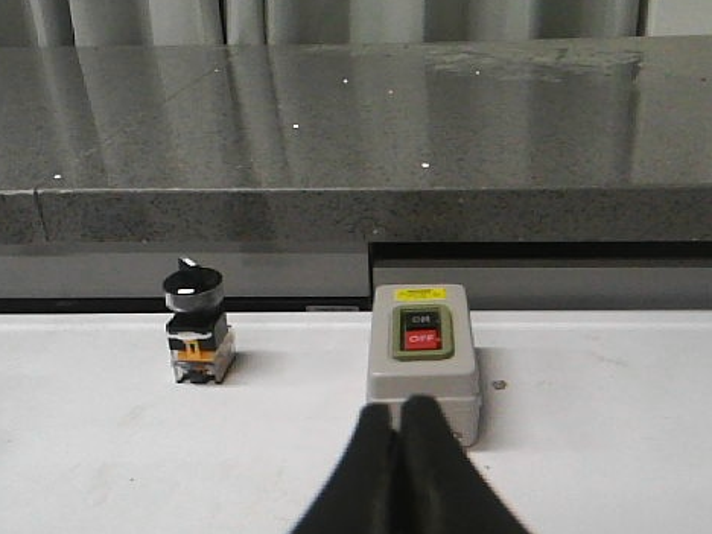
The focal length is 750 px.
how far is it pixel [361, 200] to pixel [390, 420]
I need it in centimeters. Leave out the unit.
40.2
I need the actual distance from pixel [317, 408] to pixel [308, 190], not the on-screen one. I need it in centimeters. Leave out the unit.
14.7
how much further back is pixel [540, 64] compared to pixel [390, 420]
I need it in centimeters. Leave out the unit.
76.9
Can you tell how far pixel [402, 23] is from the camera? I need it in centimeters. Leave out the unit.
108.7
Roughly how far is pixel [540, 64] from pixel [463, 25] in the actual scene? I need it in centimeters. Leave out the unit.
28.2
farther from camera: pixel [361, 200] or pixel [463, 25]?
pixel [463, 25]
